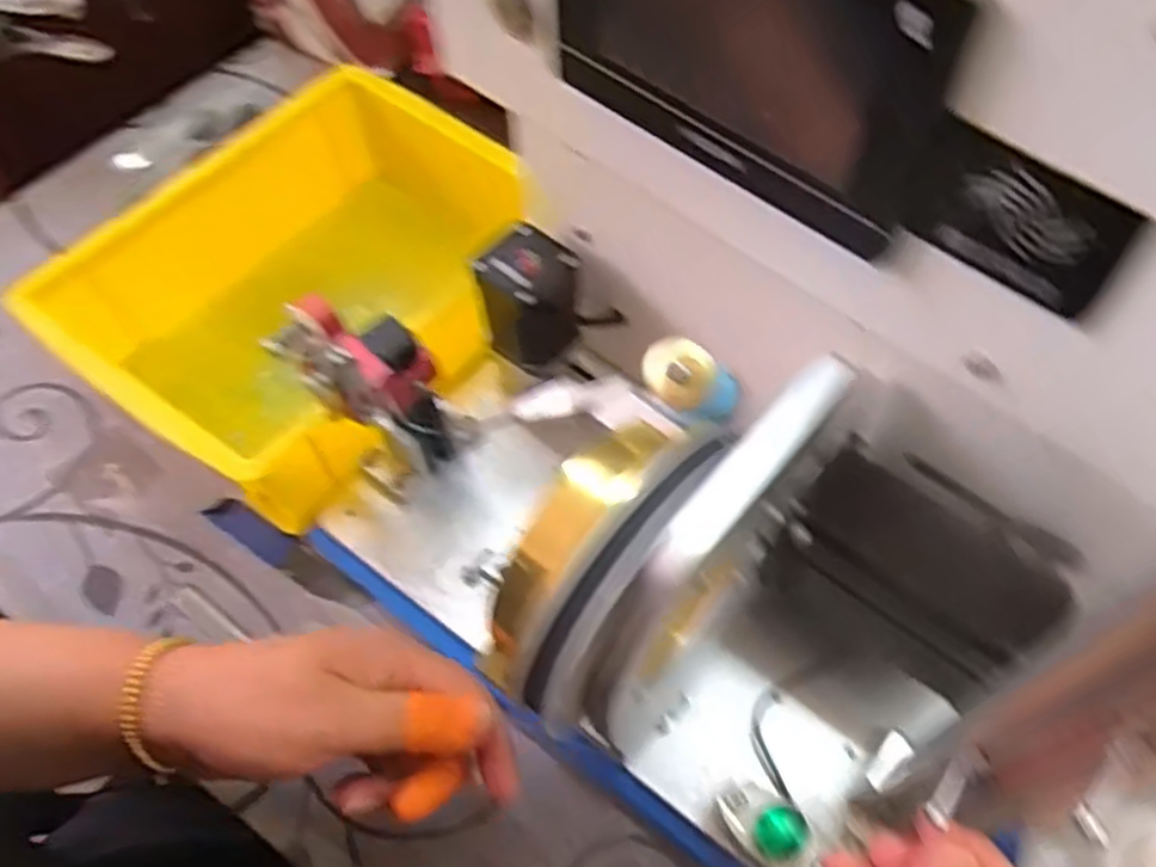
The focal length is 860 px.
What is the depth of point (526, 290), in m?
0.427
